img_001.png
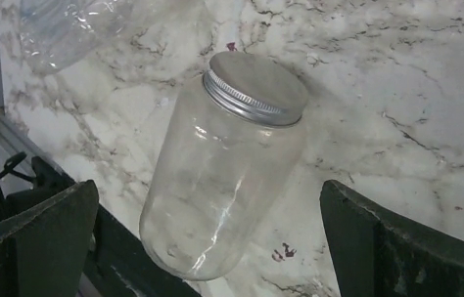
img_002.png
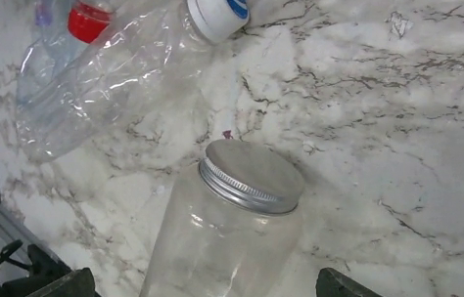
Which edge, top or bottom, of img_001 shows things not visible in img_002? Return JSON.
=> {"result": "bottom"}
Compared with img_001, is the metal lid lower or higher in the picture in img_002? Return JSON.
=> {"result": "lower"}
